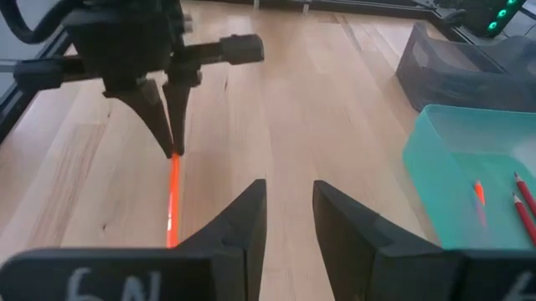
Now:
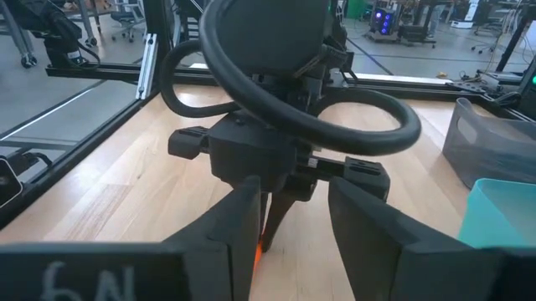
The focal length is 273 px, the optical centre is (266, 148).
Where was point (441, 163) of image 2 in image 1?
[394, 84]
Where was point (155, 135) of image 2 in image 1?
hidden
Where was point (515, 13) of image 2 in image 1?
out of view
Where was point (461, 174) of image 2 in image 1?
[409, 94]
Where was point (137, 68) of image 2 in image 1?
out of view
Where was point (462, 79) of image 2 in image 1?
out of view
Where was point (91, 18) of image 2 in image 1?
out of view
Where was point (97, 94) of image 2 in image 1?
out of view
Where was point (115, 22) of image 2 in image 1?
out of view
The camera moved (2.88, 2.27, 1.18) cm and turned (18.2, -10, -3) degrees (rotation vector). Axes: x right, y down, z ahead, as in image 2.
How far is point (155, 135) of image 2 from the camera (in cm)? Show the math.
Same point in image 1: hidden, so can't triangulate
Depth ≈ 43.0 cm
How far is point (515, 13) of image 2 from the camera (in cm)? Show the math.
Same point in image 1: out of view, so can't triangulate
Depth ≈ 344.6 cm
